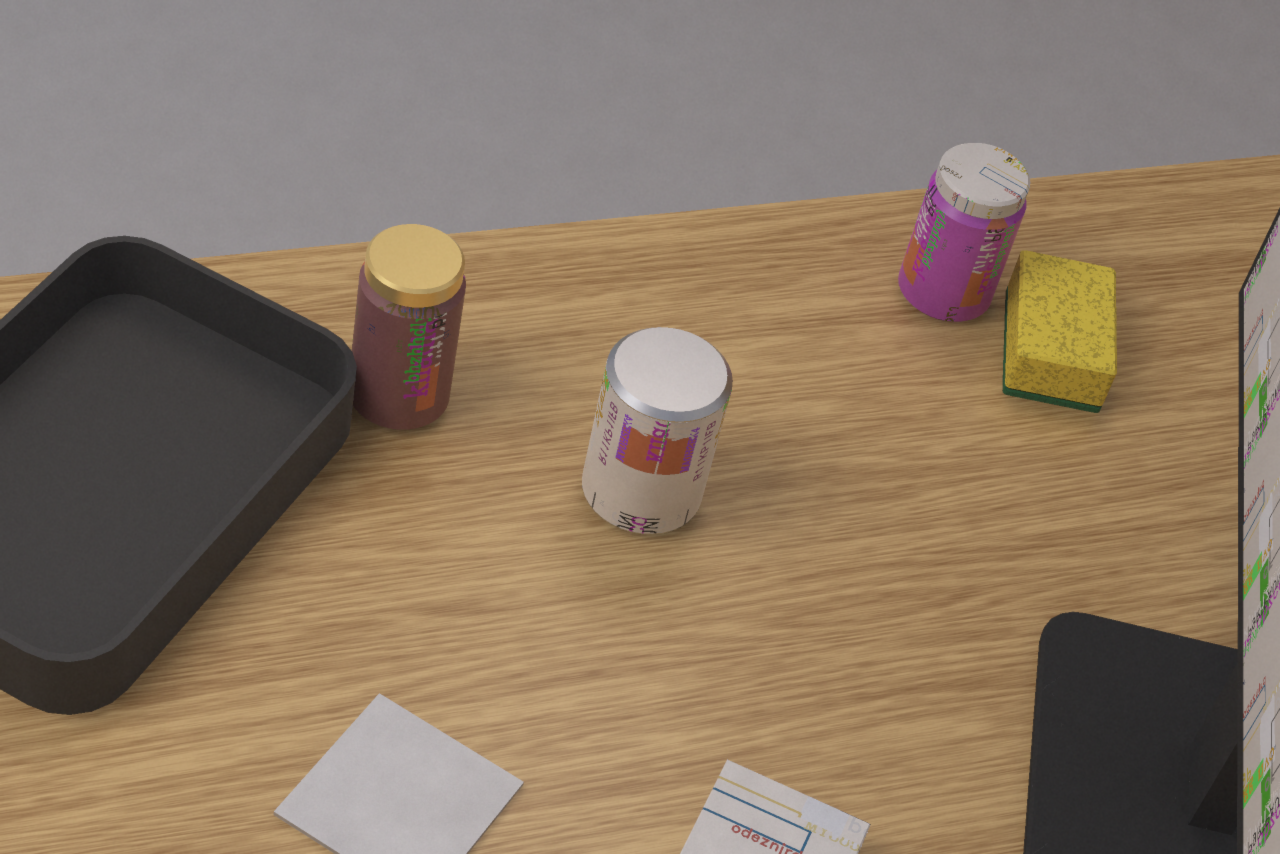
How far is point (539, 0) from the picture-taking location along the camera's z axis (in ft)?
9.227

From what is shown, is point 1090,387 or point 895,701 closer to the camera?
point 895,701

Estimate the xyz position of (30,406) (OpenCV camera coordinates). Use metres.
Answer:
(-0.362, -0.012, 1.443)

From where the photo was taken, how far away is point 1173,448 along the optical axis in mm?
1575

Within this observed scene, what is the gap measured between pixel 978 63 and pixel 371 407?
5.131 ft

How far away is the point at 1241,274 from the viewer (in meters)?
1.700

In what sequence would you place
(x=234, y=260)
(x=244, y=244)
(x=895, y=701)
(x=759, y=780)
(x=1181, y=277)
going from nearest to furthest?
(x=759, y=780) < (x=895, y=701) < (x=234, y=260) < (x=1181, y=277) < (x=244, y=244)

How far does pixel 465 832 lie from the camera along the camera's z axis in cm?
129.4

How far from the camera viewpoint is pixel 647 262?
161.3cm

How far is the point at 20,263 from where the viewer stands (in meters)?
2.407

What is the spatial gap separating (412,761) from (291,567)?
0.150 m

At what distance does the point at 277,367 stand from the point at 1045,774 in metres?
0.523

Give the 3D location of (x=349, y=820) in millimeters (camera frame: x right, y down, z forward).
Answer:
(-154, 209, 1288)

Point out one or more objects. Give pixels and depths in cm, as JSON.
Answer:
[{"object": "tray", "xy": [144, 457], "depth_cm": 143.1}, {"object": "jar", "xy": [407, 326], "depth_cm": 140.6}]

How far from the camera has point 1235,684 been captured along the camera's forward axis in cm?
133.5

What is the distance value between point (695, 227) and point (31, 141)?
1119 millimetres

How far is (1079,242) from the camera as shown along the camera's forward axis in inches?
66.74

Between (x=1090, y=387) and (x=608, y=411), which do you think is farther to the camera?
(x=1090, y=387)
